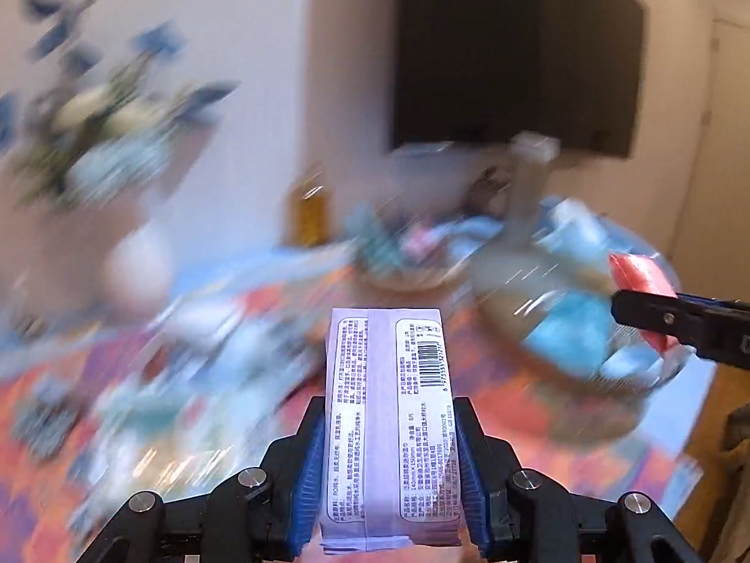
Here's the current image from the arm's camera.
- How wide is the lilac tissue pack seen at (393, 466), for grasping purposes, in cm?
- 3.7 cm
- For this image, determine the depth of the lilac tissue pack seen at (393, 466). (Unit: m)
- 0.099 m
